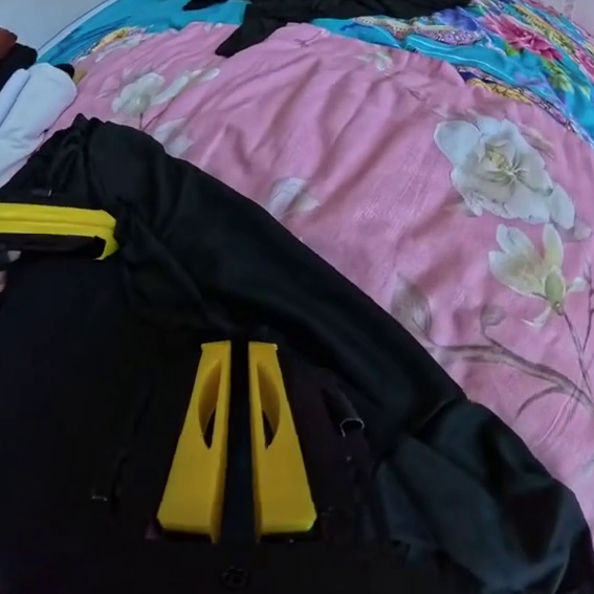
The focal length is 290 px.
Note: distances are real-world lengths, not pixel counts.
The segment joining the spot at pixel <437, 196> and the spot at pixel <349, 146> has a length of 8 centimeters.
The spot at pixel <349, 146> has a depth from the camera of 23 centimeters.
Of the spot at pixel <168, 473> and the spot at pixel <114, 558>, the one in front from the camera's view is the spot at pixel <114, 558>.
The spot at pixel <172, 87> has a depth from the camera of 31 centimeters.
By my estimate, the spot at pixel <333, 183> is 22 centimeters from the camera.
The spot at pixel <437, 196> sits 20 centimeters from the camera.
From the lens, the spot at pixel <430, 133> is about 22 centimeters away.
